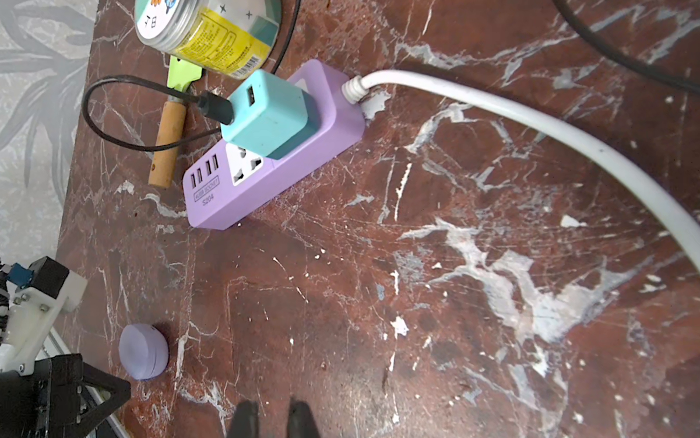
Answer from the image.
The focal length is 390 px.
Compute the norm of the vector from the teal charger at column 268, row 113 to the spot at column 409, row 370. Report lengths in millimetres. 150 millimetres
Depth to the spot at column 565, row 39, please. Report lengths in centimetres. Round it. 20 centimetres
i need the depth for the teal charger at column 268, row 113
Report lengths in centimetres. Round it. 20 centimetres
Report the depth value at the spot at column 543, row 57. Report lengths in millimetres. 204 millimetres
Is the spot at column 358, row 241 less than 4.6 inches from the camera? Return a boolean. false
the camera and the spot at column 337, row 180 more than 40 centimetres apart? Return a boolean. false
